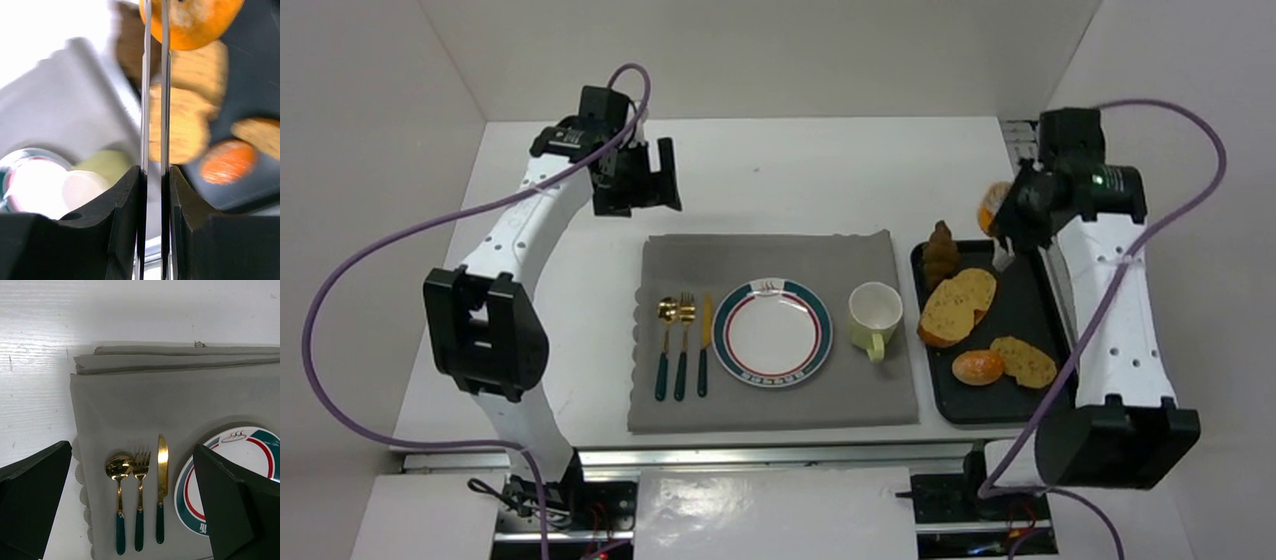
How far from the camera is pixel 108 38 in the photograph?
376 millimetres

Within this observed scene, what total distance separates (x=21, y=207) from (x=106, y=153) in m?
0.251

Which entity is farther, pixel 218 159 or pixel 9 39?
pixel 9 39

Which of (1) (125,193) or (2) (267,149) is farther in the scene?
(2) (267,149)

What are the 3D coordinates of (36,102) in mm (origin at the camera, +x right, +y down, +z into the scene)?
(-175, -64, 433)

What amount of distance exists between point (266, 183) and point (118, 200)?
1.147 feet

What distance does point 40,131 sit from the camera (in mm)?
454

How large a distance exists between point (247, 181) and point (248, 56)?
0.191m

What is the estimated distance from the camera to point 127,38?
36.3 cm

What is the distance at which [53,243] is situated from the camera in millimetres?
38

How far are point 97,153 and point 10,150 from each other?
0.578 ft

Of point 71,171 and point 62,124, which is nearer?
point 71,171

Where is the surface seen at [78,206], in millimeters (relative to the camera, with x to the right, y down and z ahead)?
(-85, 92, 347)

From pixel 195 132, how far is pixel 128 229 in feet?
0.869

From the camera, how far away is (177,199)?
0.090 meters

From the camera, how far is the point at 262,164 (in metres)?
0.362

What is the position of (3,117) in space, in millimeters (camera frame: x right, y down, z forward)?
(-242, -41, 456)

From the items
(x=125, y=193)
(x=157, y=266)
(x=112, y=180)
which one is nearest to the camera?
(x=125, y=193)

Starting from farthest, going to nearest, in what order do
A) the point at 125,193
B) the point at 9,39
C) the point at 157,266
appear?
the point at 157,266
the point at 9,39
the point at 125,193

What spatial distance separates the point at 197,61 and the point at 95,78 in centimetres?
16.1

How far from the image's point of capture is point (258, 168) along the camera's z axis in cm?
36.5

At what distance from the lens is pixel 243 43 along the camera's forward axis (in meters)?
0.323

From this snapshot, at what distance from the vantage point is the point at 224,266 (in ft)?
0.095
